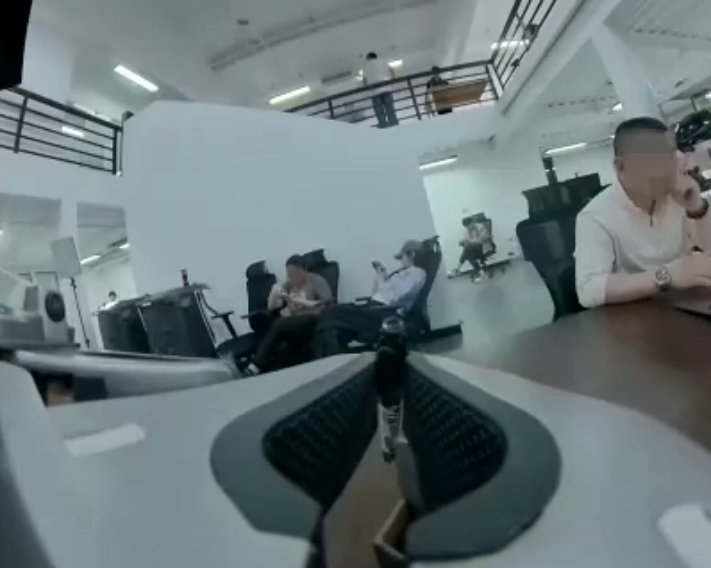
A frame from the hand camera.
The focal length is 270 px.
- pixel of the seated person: (640, 238)
